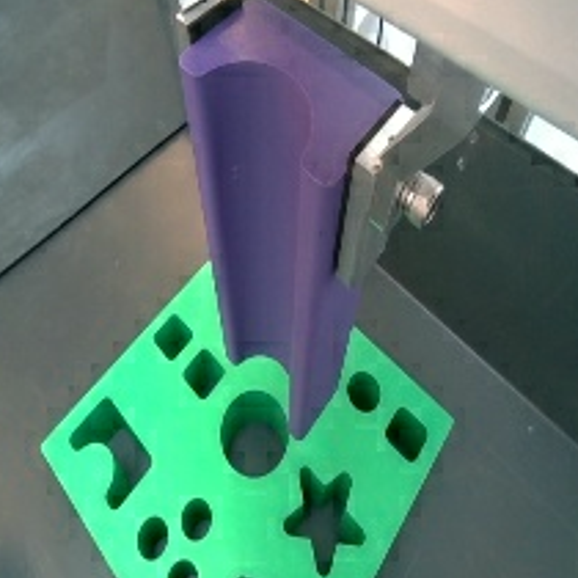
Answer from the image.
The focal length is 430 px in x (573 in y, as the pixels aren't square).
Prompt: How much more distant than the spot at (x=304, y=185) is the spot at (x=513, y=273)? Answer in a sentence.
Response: The spot at (x=513, y=273) sits deeper in the scene than the spot at (x=304, y=185), by 25.9 centimeters.

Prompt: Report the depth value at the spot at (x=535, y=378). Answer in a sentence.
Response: From where the picture was taken, the spot at (x=535, y=378) is about 39.7 centimeters away.

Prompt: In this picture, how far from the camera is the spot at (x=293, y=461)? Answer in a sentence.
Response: In this image, the depth of the spot at (x=293, y=461) is roughly 32.8 centimeters.

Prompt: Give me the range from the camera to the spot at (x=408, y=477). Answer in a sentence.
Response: The photo places the spot at (x=408, y=477) at a depth of 32.7 centimeters.

